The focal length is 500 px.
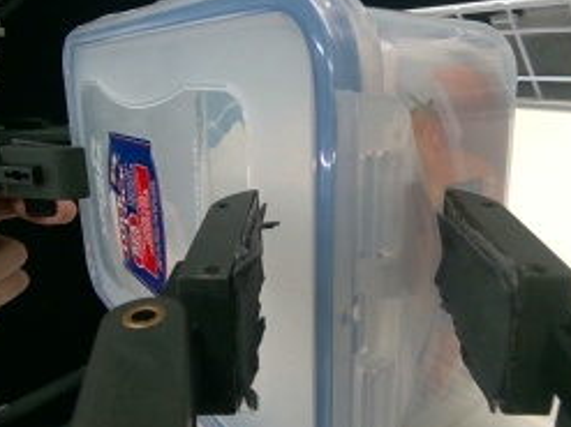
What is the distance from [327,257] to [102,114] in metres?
0.179

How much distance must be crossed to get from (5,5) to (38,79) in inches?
5.88

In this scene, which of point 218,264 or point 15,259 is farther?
point 15,259

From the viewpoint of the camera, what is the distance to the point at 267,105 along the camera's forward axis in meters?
0.114

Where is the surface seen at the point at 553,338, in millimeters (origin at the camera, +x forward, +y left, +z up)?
(70, -38, -18)

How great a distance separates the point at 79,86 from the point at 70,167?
0.050 meters

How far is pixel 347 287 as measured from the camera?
95 millimetres

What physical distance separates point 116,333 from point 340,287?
43mm

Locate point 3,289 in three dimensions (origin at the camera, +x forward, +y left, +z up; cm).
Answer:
(29.1, 15.9, -4.3)

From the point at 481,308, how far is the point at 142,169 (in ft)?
0.535

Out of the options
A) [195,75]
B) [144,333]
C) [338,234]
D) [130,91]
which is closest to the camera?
[144,333]

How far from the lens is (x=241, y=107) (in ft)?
0.429

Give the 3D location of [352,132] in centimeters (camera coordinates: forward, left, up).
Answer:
(8.9, -1.2, 1.4)

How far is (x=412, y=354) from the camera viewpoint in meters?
0.122

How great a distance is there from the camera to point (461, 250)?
89 millimetres

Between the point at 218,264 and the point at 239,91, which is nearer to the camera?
the point at 218,264

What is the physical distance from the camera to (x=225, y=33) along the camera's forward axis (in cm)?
12.9

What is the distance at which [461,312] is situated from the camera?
89mm

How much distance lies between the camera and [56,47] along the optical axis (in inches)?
42.08

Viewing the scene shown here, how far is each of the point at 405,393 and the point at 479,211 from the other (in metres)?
0.055

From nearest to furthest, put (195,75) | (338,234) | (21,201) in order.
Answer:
(338,234)
(195,75)
(21,201)

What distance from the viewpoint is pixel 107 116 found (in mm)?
231

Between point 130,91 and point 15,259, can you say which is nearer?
point 130,91
